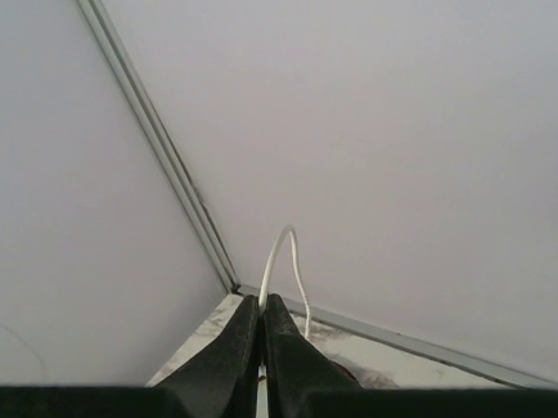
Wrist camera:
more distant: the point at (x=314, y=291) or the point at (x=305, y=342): The point at (x=314, y=291).
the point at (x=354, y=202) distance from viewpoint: 74.7 centimeters.
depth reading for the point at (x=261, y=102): 74.0 centimeters.
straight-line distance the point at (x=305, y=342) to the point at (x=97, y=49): 84.5 centimeters.
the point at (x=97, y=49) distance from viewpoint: 83.7 centimeters.
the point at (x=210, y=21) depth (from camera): 70.4 centimeters.
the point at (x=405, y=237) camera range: 72.5 centimeters.
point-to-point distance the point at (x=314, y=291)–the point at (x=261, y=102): 39.2 centimeters.
